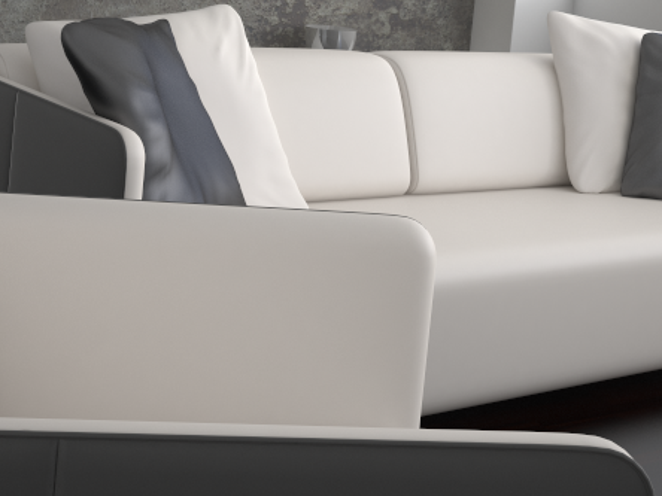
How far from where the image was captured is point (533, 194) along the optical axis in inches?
137

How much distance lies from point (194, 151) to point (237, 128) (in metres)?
0.36

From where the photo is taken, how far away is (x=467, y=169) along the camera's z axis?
3.40 m

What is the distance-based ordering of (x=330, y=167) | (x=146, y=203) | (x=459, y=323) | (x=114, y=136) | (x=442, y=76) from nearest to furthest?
(x=146, y=203) → (x=114, y=136) → (x=459, y=323) → (x=330, y=167) → (x=442, y=76)

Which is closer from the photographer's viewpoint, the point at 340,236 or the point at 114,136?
the point at 340,236

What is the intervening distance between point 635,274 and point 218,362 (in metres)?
1.52

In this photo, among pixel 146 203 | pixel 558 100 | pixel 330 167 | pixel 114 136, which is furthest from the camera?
pixel 558 100

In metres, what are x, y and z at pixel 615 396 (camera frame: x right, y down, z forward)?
(0.66, 0.34, 3.15)

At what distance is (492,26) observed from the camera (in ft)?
19.4

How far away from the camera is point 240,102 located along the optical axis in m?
2.90

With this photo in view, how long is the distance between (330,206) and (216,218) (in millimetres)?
1431

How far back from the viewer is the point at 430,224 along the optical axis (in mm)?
2983

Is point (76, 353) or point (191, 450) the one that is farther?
point (76, 353)

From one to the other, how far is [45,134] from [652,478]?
1364 millimetres

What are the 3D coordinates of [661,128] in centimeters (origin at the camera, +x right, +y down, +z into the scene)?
(90, -32, 355)

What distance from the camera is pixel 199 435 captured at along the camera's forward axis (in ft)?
3.29

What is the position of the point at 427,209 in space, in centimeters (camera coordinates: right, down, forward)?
(23, -9, 316)

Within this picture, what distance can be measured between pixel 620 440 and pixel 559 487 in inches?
74.9

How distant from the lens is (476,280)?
2.71 m

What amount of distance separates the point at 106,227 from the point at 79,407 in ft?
0.76

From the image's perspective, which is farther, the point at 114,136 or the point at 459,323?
the point at 459,323

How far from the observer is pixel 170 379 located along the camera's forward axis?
172 centimetres

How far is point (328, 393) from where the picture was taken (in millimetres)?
1763
